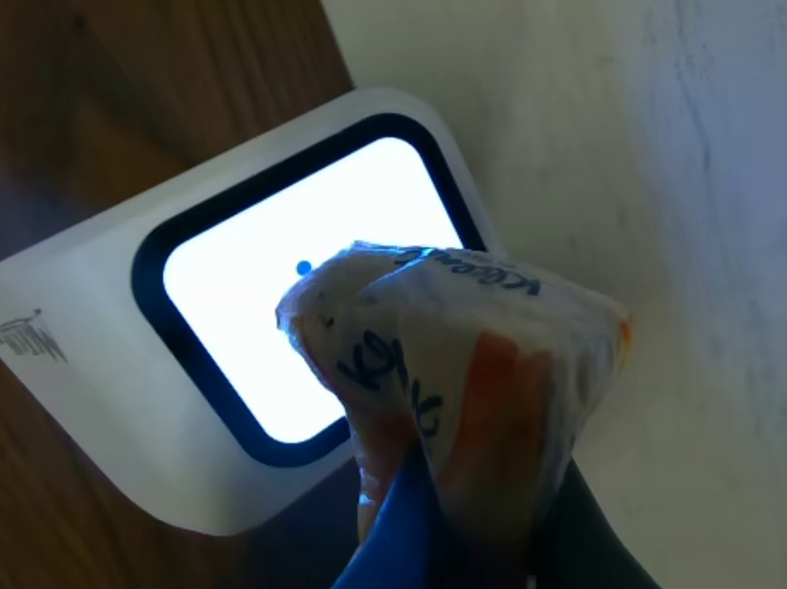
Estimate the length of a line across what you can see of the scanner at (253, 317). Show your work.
True span ≈ 8.9 cm
Edge pixels: (184, 174), (333, 481)
Apparent span = √((333 - 184)² + (481 - 174)²) = 341 px
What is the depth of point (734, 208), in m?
0.169
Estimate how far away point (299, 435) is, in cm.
14.8
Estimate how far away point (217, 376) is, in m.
0.136
